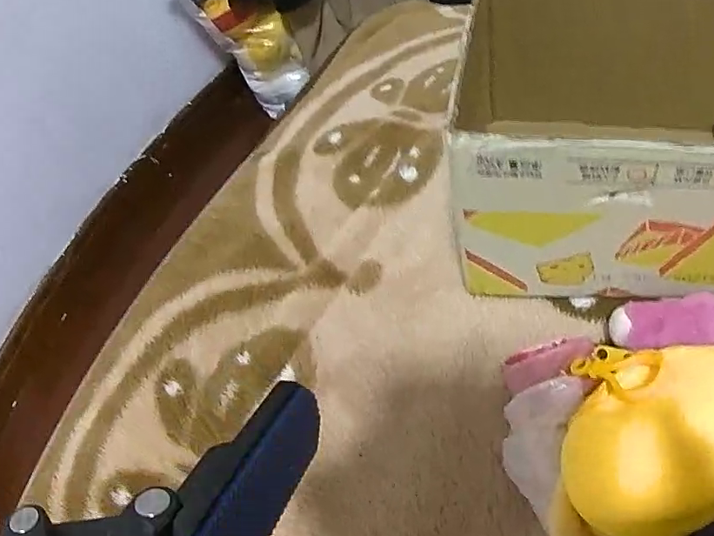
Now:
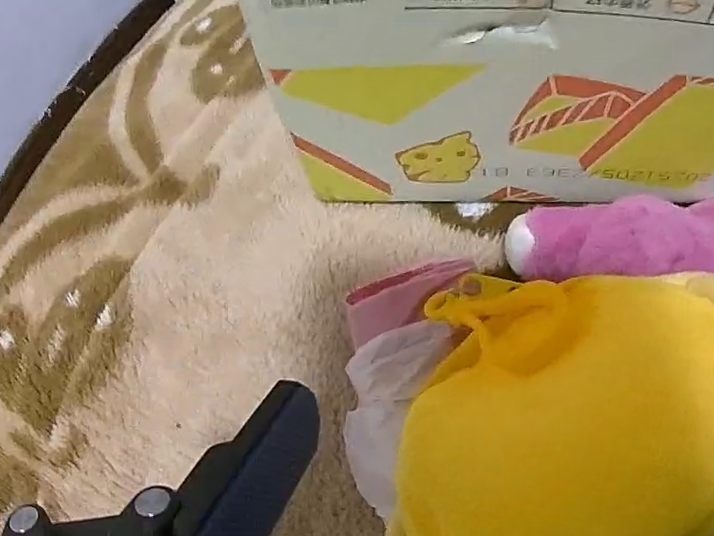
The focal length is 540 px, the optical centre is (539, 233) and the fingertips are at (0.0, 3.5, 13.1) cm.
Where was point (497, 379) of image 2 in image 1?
[623, 410]
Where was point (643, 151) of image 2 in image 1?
[700, 263]
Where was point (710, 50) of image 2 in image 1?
out of view
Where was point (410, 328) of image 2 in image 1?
[554, 381]
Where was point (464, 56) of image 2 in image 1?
[595, 209]
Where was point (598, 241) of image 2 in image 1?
[673, 324]
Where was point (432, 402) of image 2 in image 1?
[583, 422]
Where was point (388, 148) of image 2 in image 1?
[532, 261]
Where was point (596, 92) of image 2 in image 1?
[673, 229]
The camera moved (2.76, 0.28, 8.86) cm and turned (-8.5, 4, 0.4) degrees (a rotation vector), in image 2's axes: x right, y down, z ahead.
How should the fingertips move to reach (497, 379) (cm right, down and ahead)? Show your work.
Same point in image 1: (623, 410)
Lens distortion: too large to triangulate
Estimated depth ≈ 11.6 cm
Right of the camera = (x − centre x) × depth / focal length = (497 − 539) × 11.6 / 540 = -0.9 cm
Down from the camera = (y − centre y) × depth / focal length = (379 − 233) × 11.6 / 540 = 3.1 cm
Offset = (right, down, depth) − fingertips = (-0.9, 3.1, 11.6) − (0.0, 3.5, 13.1) = (-0.9, -0.4, -1.5) cm
Would closing now pinch that exact spot? yes
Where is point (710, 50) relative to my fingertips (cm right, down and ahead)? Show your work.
Same point in image 1: out of view, so can't triangulate
Estimated depth ≈ 13.5 cm
Right of the camera ≈ 4.6 cm
Down from the camera ≈ -4.9 cm
Offset = (right, down, depth) − fingertips = (4.6, -4.9, 13.5) − (0.0, 3.5, 13.1) = (4.6, -8.4, 0.4) cm
Would closing now pinch that exact spot? no
